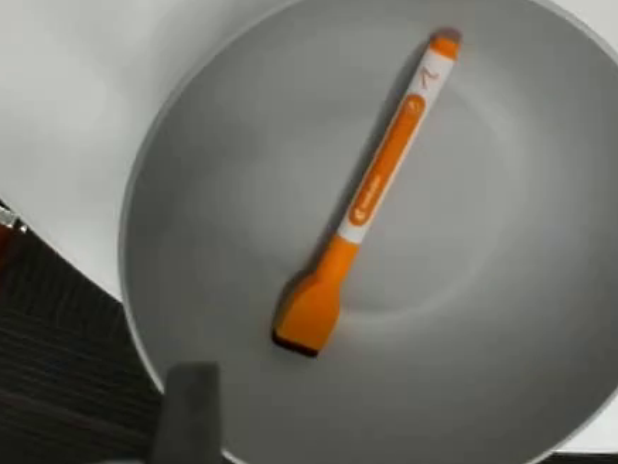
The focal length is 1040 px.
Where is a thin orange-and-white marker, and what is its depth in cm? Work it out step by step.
Location: (381, 161)
Edge pixels: (291, 350), (440, 32)
Apparent size = √((440 - 291)² + (350 - 32)²) = 351 px
Actual size ≈ 11.8 cm
Distance from the camera = focal length · actual size / apparent size = 1040 · 11.8 / 351 = 35.0 cm
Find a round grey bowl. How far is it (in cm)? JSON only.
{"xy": [535, 261], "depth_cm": 37.5}
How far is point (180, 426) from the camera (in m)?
0.134
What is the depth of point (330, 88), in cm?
35.0
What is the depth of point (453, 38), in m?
0.339
